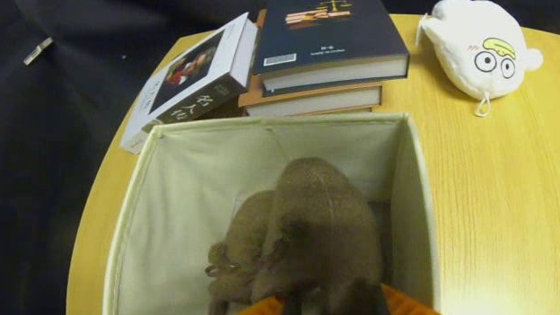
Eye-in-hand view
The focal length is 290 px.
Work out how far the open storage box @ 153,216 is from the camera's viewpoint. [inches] Around 8.5 in
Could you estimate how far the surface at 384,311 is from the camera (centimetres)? Around 10.3 cm
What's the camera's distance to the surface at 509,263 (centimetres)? Around 22.8 cm
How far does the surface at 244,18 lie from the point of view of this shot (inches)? Around 16.2 in
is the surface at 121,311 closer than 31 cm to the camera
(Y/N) Y
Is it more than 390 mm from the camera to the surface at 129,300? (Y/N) N
